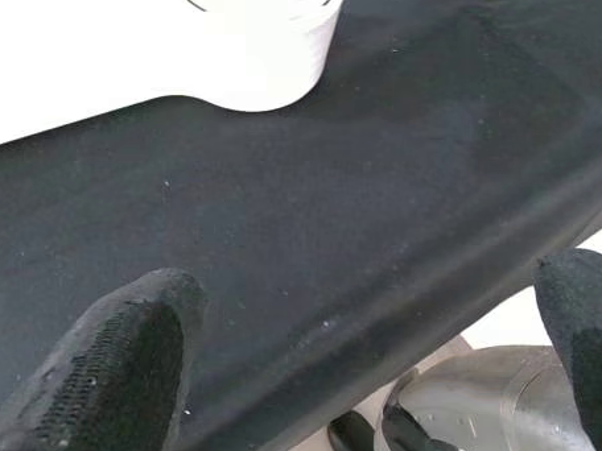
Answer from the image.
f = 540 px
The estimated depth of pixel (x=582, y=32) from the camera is 0.292 m.
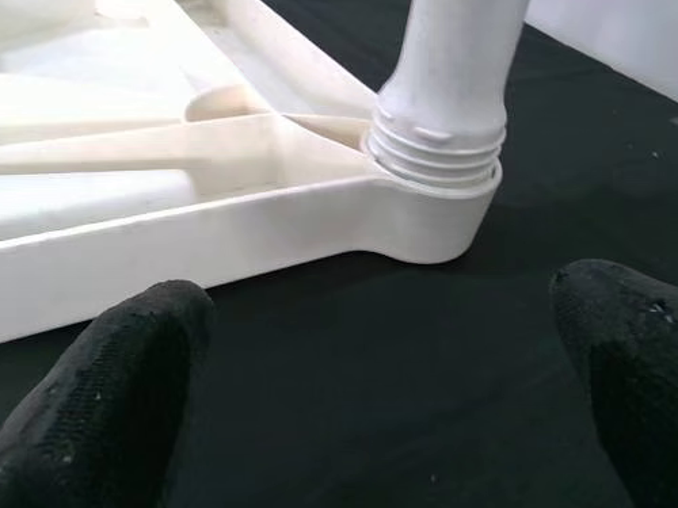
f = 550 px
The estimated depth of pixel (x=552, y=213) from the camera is 0.276 m.
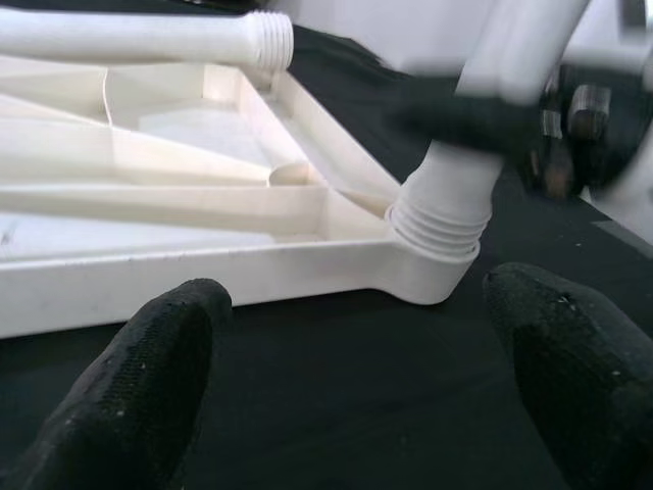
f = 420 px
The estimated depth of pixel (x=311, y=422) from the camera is 0.170 m.
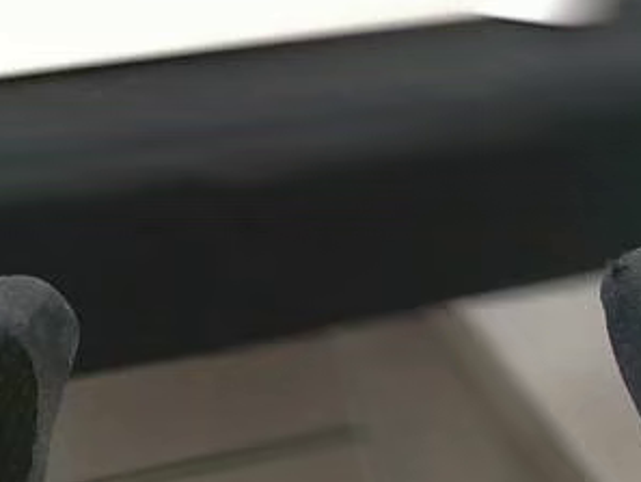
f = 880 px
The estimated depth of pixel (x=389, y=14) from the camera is 0.405 m.
